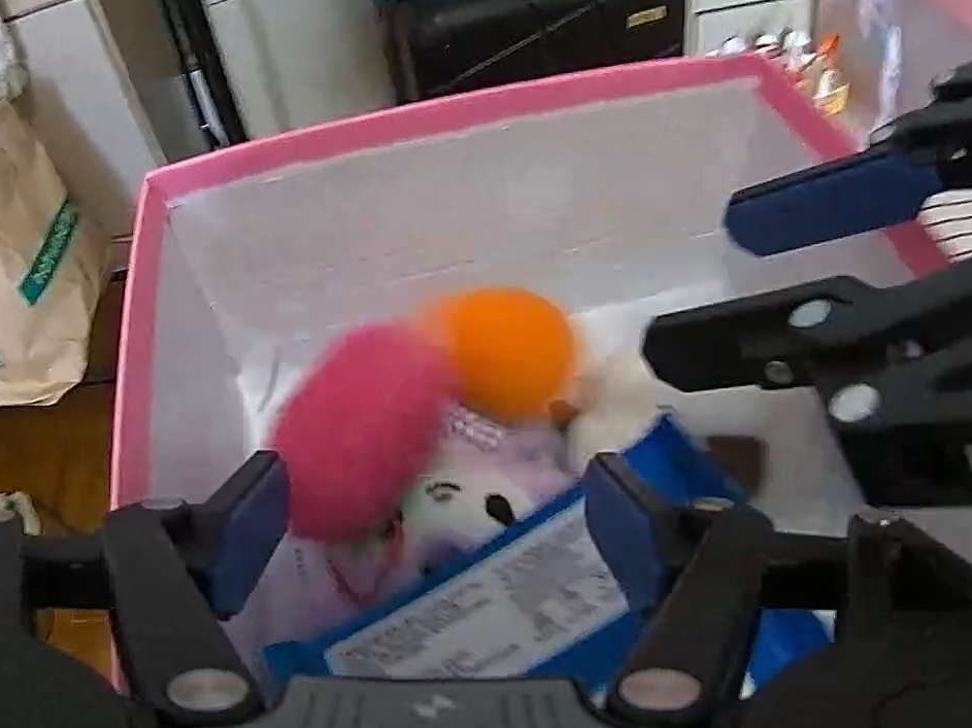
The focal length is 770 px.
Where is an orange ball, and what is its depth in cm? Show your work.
Position in the image: (508, 355)
Edges: (475, 288), (551, 420)
Size in pixels = √((551 - 475)² + (420 - 288)²) = 152 px
Physical size ≈ 4.6 cm
Distance = focal length · physical size / size in pixels = 770 · 4.6 / 152 = 23.3 cm
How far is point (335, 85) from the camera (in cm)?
105.7
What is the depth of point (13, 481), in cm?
106.8
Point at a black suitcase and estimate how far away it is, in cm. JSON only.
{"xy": [539, 15], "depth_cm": 80.0}
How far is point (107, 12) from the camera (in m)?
1.017
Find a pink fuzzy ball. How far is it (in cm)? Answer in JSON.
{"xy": [359, 422], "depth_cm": 19.8}
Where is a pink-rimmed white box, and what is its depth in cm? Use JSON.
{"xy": [323, 139], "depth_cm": 22.9}
